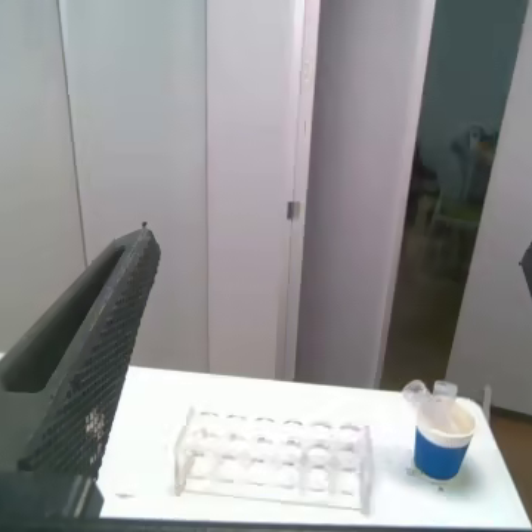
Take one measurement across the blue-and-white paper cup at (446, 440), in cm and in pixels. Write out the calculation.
Actual size: about 6.6 cm
Edge pixels: (415, 438), (469, 443)
Apparent size = sqrt((469 - 415)^2 + (443 - 438)^2) = 54 px
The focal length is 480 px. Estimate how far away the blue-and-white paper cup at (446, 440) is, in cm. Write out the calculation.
Distance from the camera = focal length * actual size / apparent size = 480 * 6.6 / 54 = 58.7 cm
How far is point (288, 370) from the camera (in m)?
1.353
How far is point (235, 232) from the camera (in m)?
1.339
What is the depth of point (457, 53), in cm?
271.0
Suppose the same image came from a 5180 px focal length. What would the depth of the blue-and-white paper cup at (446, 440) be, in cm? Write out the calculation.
Distance from the camera = focal length * actual size / apparent size = 5180 * 6.6 / 54 = 633.1 cm
